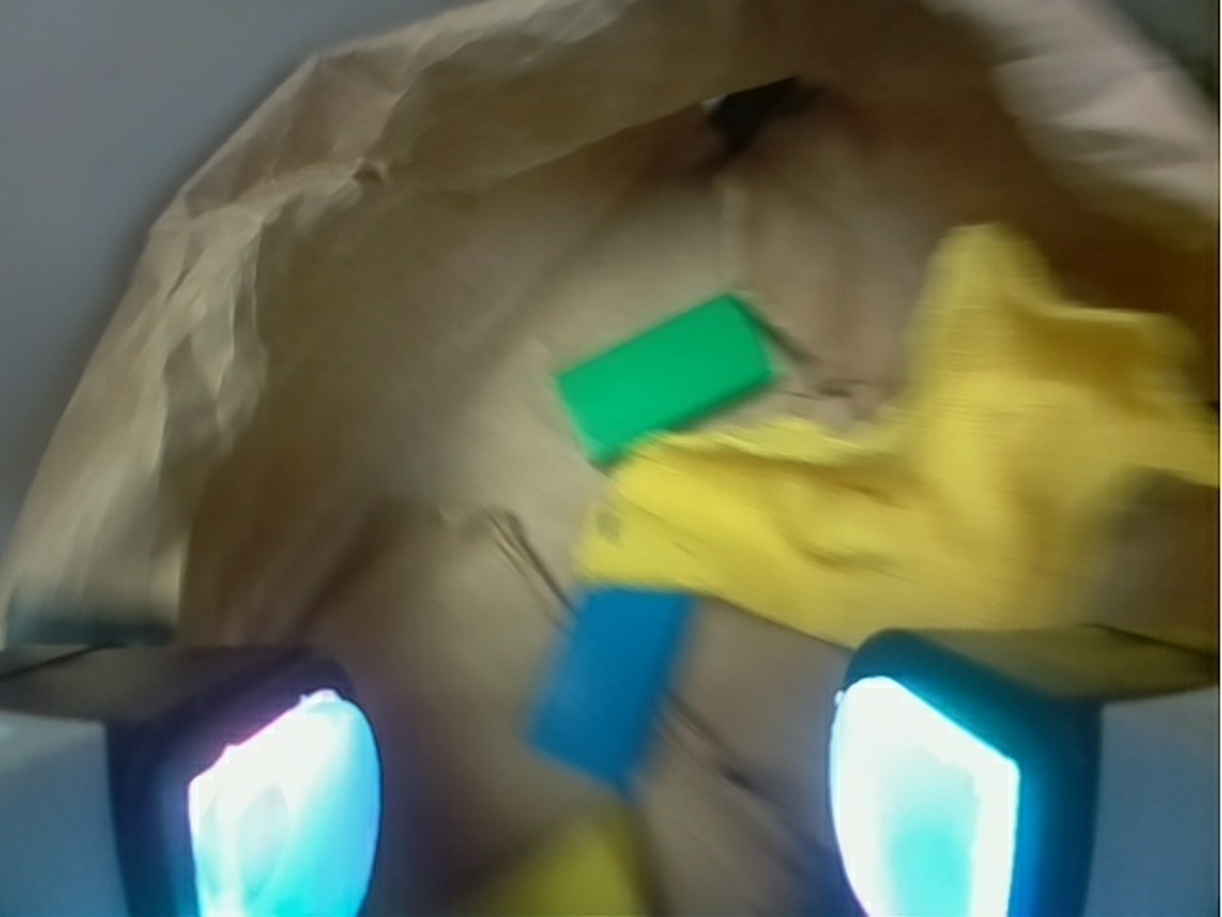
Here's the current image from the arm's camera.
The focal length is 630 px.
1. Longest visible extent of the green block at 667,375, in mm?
65mm.
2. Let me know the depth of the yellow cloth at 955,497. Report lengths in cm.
17cm.
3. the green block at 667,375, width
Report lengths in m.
0.03m.
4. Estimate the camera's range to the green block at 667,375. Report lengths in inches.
7in.
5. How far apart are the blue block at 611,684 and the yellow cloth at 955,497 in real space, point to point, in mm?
106mm.
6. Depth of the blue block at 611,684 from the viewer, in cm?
16cm.
